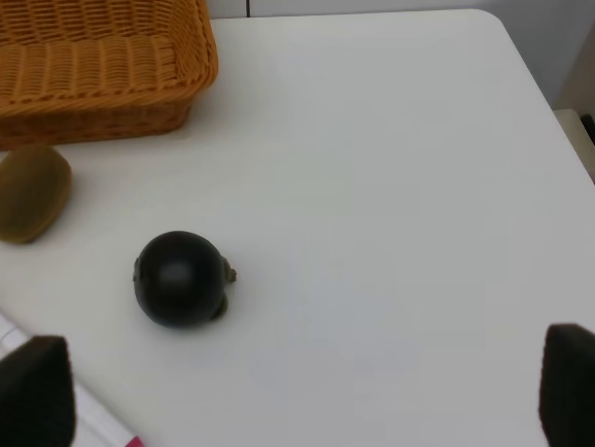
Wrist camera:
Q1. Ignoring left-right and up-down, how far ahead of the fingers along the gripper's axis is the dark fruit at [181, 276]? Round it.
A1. Roughly 24 centimetres

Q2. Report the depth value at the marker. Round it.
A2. Roughly 41 centimetres

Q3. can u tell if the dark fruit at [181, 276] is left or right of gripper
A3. Left

